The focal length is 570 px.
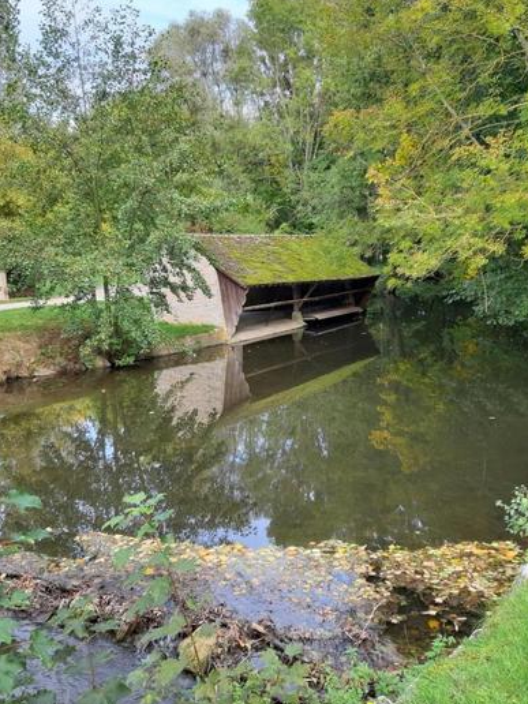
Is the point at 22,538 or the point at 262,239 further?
the point at 262,239

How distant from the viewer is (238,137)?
29.6 metres

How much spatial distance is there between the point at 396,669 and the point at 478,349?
13.4 meters

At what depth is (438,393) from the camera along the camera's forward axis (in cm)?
1162

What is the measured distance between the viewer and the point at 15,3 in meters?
29.5

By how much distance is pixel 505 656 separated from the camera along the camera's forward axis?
2.94 metres

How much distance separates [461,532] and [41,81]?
1167 centimetres

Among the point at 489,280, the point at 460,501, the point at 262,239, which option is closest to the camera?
the point at 460,501

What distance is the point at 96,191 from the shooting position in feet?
42.3

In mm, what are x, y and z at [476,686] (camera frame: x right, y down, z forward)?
(983, 1545, 2700)

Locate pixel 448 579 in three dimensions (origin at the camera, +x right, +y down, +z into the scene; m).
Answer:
(1.56, 1.92, 4.91)

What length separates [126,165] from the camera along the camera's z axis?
11827mm

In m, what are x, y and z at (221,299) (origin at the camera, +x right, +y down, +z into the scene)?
(-1.27, -1.58, 17.12)

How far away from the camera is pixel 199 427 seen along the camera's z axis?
9836mm

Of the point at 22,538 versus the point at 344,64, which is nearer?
the point at 22,538

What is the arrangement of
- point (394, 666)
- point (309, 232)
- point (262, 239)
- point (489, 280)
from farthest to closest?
point (309, 232), point (262, 239), point (489, 280), point (394, 666)

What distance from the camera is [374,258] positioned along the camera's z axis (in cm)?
2748

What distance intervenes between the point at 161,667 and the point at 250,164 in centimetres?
3082

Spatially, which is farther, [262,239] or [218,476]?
[262,239]

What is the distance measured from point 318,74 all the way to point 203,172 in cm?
1925

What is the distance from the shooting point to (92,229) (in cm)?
1276

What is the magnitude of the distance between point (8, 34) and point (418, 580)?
33015mm

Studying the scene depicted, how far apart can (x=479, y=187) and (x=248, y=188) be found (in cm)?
2045
